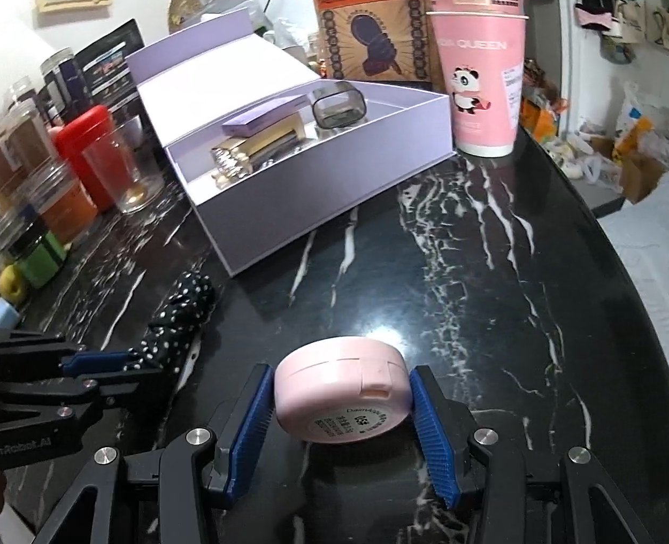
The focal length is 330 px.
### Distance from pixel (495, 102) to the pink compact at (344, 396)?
Around 0.253 m

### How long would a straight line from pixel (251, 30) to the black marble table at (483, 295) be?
Around 0.573 m

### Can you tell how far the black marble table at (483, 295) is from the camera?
Around 0.162 m

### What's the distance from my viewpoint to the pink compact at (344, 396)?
Around 0.092 m

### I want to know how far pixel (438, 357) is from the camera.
Around 0.144 m

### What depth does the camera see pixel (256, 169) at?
Around 0.325 m

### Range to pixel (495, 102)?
Around 0.220 m

